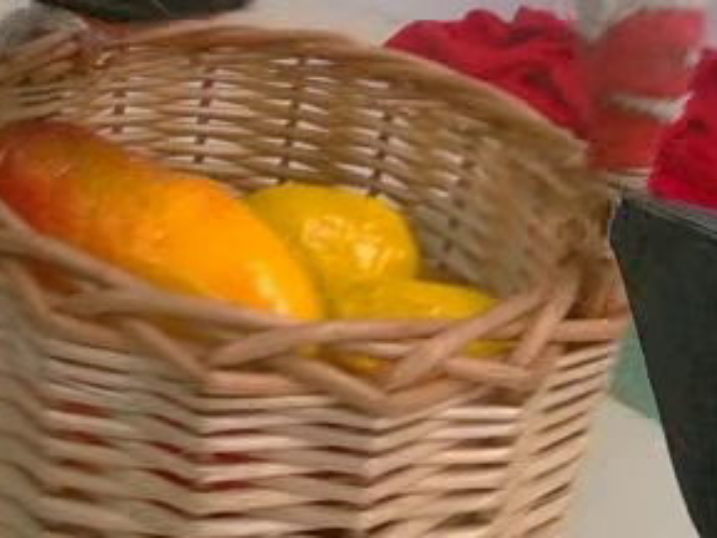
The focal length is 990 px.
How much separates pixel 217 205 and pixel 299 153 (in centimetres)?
11.3

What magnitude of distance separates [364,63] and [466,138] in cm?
4.4

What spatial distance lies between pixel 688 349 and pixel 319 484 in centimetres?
11.4

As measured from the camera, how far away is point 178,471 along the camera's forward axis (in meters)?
0.194

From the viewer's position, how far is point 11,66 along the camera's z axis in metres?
0.265

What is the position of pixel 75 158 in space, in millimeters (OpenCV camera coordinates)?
(-76, -30, 256)

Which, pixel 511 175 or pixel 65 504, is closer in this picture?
pixel 65 504

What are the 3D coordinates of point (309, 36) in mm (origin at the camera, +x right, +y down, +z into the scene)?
(-17, -82, 344)

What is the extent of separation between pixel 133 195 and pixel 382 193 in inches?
5.62

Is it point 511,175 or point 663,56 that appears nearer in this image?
point 663,56

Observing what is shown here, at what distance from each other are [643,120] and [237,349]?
0.096 metres

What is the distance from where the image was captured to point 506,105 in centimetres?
33.9

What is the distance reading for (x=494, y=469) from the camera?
209mm

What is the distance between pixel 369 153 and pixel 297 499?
0.621ft

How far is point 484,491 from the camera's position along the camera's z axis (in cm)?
21.2

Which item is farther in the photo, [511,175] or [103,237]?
[511,175]

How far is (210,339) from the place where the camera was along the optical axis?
182 millimetres

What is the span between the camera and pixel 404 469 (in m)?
0.196

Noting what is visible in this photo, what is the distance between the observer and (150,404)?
0.189m

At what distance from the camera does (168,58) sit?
33.2 centimetres

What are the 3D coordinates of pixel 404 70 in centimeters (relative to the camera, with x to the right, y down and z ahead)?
(1.6, -6.9, 34.6)
